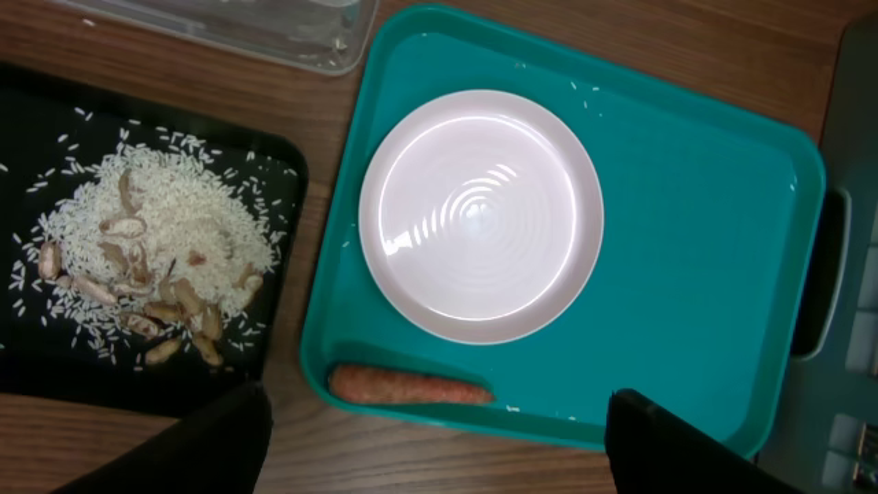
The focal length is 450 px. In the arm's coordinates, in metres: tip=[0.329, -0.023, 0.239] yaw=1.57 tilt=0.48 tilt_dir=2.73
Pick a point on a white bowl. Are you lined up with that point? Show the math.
White bowl: at (483, 203)
Where the gripper would land: (372, 287)
Offset right in the picture: about 0.085 m
Offset up in the picture: about 0.064 m
Picture right, in the arm's axes = (cos(yaw), sin(yaw)) = (cos(1.57), sin(1.57)) = (0.001, 1.000)
Picture up, in the arm's axes = (-sin(yaw), cos(yaw)) = (-1.000, 0.001)
Move = offset right * picture right + offset up * picture up = 0.085 * (0.001, 1.000) + 0.064 * (-1.000, 0.001) = (-0.064, 0.085) m
New position = tip + move = (0.329, -0.023) + (-0.064, 0.085) = (0.265, 0.062) m
Distance to move = sqrt((-0.064)^2 + 0.085^2) = 0.106 m
Lined up (within 0.02 m)? 0.106 >= 0.02, so no
